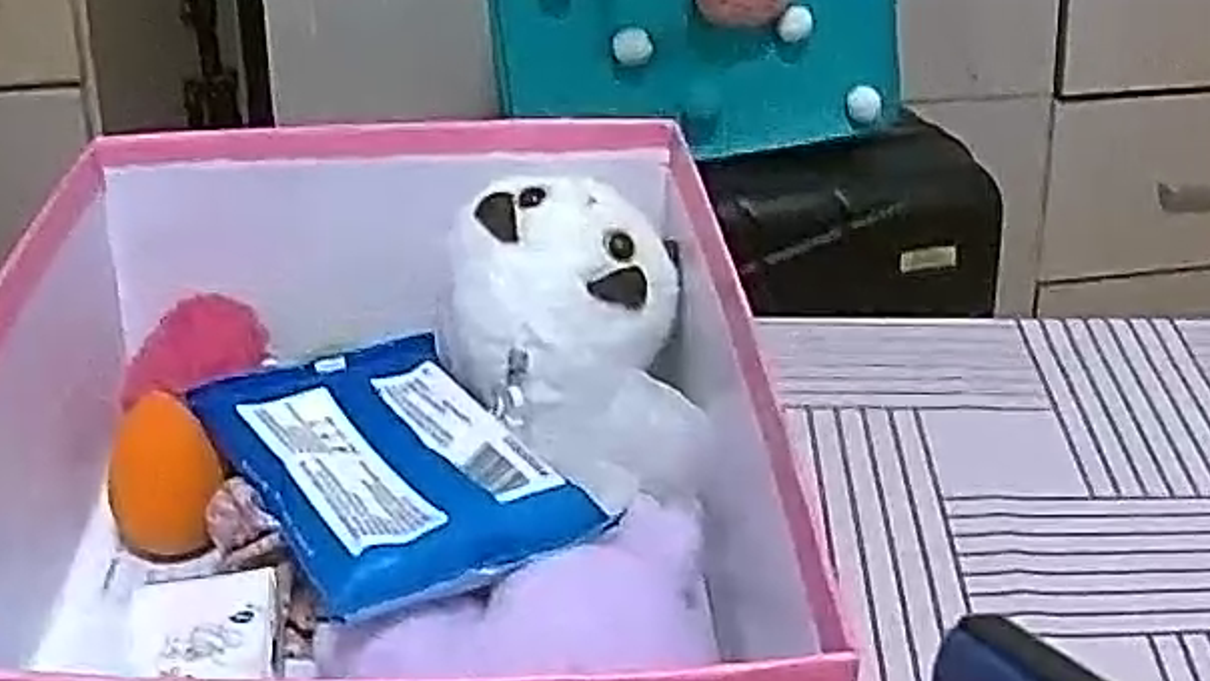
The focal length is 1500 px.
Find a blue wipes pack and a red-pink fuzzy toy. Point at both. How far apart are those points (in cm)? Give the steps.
Blue wipes pack: at (397, 477), depth ≈ 41.5 cm
Red-pink fuzzy toy: at (197, 337), depth ≈ 50.0 cm
Offset across the image ≈ 7.8 cm
Depth offset = 50.0 - 41.5 = 8.5 cm
Total distance = √(offset across the image² + depth offset²) = √(7.8² + 8.5²) = 11.5 cm
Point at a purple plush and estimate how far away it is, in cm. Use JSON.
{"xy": [587, 597], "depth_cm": 37.2}
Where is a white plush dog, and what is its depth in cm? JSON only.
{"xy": [577, 307], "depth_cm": 45.9}
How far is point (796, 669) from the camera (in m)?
0.249
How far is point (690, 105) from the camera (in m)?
1.070
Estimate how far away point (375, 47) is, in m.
1.215
